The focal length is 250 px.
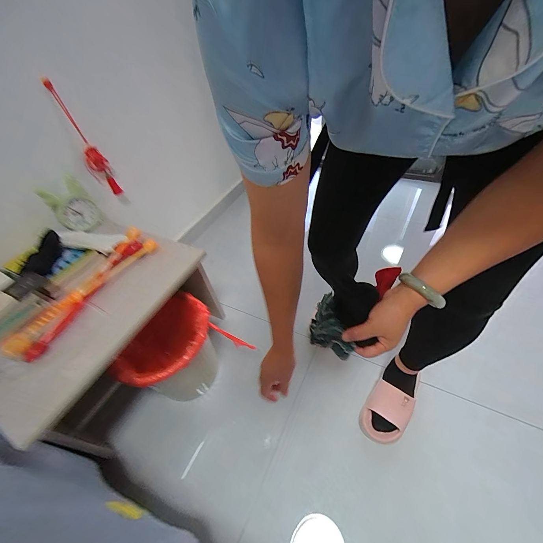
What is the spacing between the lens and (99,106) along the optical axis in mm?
889

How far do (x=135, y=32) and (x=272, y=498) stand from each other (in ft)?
5.699

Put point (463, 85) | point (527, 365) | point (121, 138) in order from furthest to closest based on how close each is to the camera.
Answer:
point (527, 365), point (121, 138), point (463, 85)

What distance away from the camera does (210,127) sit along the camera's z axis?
4.808 feet

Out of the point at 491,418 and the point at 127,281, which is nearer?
the point at 127,281

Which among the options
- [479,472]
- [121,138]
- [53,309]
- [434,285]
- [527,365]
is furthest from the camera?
[527,365]

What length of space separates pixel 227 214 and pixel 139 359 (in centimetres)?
104.4

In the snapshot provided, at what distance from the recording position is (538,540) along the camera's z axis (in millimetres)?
632

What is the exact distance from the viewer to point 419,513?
740 millimetres

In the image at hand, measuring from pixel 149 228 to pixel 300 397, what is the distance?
926mm

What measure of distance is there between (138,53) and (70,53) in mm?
380

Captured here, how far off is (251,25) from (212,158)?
1450 mm

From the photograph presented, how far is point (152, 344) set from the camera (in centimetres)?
82.0

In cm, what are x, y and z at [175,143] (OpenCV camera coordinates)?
(-48.4, -64.5, 127.2)

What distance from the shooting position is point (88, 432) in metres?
0.696

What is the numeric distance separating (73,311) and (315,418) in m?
0.727

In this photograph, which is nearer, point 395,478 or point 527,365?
point 395,478

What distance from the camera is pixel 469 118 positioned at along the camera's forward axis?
210 millimetres

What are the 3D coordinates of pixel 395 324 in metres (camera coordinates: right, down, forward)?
(0.186, 0.079, 0.379)

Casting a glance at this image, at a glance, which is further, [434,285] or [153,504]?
[153,504]

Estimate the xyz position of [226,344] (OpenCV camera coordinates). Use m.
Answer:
(-0.164, 0.265, 0.920)

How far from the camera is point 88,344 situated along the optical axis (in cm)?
61.9

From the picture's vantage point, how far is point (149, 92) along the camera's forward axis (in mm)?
1147
